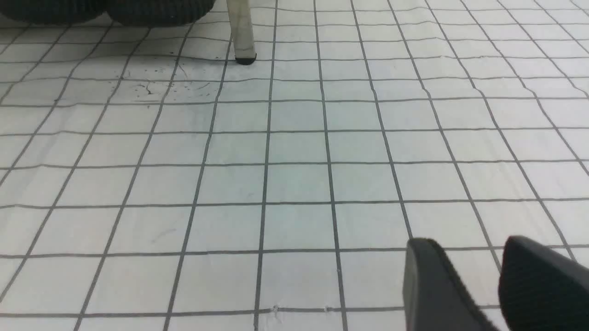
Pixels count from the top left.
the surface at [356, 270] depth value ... 10.3 inches.
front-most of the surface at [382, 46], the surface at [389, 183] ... The surface at [389, 183].
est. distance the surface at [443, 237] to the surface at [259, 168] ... 5.7 inches.
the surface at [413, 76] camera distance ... 17.1 inches.
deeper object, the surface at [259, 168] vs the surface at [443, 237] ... The surface at [259, 168].
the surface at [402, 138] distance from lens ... 14.1 inches.
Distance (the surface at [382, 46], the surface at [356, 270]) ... 12.1 inches.
